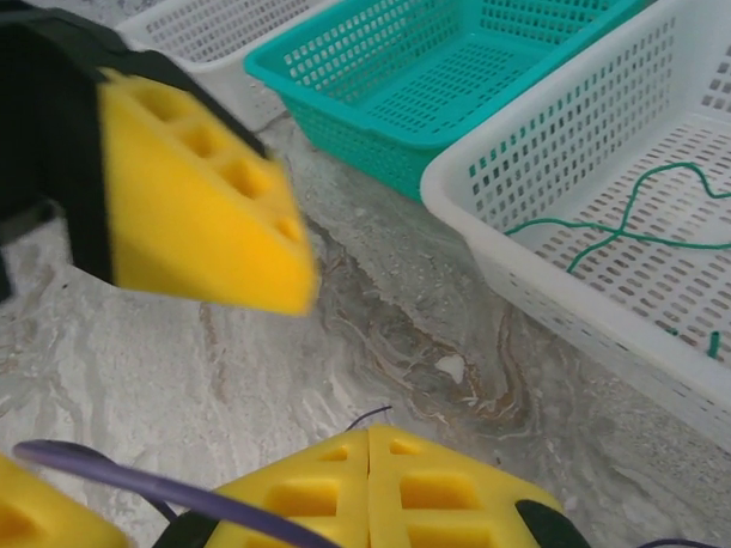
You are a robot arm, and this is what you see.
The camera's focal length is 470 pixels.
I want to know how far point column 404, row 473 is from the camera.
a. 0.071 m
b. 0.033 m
a
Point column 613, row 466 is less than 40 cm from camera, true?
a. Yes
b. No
a
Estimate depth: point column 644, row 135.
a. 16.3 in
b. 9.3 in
a
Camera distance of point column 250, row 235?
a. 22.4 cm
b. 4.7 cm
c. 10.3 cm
c
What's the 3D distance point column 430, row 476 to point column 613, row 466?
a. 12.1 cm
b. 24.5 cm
b
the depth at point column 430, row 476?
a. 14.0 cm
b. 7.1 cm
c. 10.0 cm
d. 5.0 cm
b
